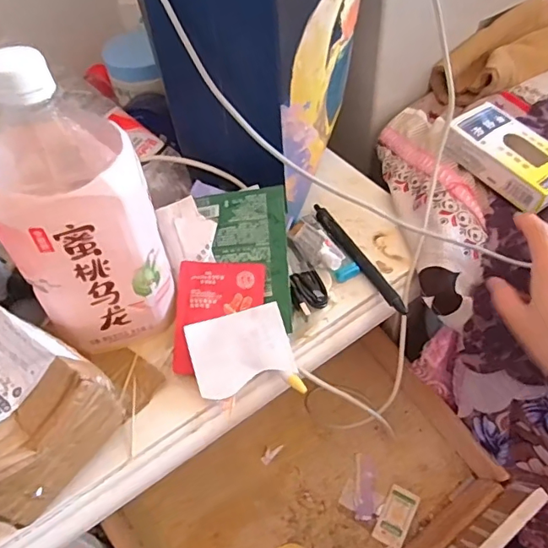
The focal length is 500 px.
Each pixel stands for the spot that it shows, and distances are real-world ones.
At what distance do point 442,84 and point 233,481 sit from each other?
1.702ft

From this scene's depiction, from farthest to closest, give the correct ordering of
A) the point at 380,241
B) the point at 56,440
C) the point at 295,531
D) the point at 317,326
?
the point at 295,531
the point at 380,241
the point at 317,326
the point at 56,440

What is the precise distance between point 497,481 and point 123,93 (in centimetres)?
53.9

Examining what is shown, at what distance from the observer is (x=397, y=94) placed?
592 mm

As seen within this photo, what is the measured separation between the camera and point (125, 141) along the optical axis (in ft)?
1.064

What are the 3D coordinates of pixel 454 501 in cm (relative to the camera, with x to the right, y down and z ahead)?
(19.4, 24.4, 50.5)

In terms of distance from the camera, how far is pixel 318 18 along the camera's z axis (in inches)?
14.24

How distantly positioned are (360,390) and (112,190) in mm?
376

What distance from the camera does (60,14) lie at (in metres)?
0.506

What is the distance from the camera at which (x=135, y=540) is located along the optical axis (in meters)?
0.500

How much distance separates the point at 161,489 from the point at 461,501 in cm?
31.2

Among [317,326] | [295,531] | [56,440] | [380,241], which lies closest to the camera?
[56,440]

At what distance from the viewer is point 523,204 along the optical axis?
1.432 feet

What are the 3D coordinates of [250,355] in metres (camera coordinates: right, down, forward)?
(-0.016, 0.062, 0.374)

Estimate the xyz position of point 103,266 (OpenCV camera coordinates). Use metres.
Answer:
(-0.107, -0.004, 0.330)

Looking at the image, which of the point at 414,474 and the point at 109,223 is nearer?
the point at 109,223

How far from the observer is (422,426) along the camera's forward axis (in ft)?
1.820

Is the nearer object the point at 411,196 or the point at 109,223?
the point at 109,223

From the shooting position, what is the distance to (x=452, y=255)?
42.1cm

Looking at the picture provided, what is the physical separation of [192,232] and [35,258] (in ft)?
0.408

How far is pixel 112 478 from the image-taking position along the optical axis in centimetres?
34.5

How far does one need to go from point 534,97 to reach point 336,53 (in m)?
0.303
